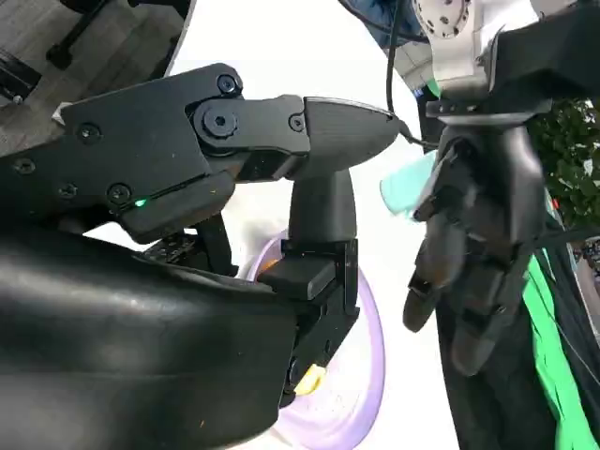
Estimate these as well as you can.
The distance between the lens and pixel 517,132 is 6.3 inches.
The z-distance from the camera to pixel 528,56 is 5.6 inches.
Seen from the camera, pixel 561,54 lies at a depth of 5.4 inches.
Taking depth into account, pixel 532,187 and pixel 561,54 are 2.1 inches apart.
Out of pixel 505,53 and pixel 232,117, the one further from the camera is pixel 505,53.
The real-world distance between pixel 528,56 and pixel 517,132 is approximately 1.3 inches.
